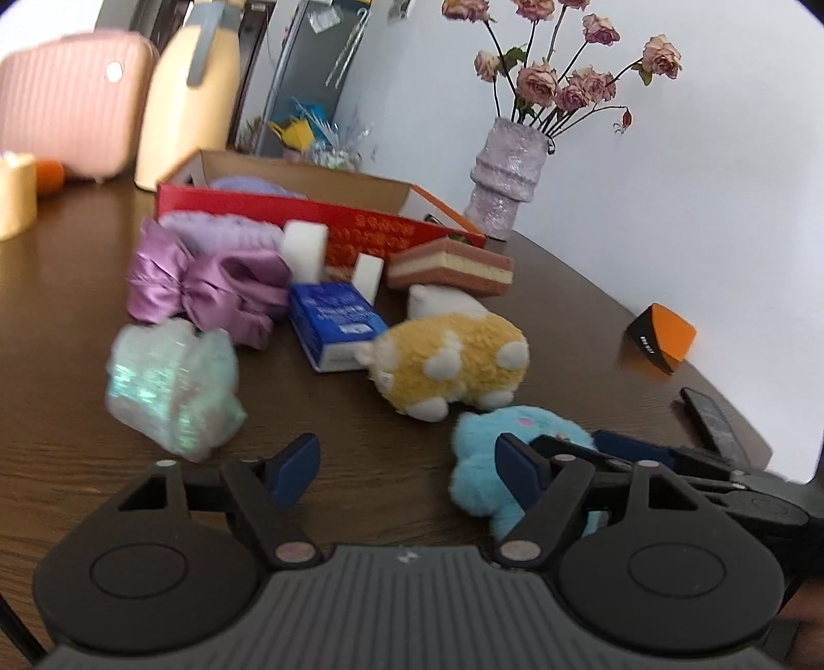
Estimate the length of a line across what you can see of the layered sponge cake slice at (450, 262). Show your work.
Real size ≈ 3.5 cm
Edges: (448, 286), (452, 240)
Size in pixels = √((452 - 448)² + (286 - 240)²) = 46 px
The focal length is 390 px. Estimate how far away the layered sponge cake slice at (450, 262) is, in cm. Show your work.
Depth = focal length · real size / size in pixels = 390 · 3.5 / 46 = 29.7 cm
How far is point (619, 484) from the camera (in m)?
0.081
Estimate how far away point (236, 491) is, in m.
0.076
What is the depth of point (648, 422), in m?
0.327
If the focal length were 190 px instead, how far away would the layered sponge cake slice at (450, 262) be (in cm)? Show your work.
Depth = focal length · real size / size in pixels = 190 · 3.5 / 46 = 14.5 cm
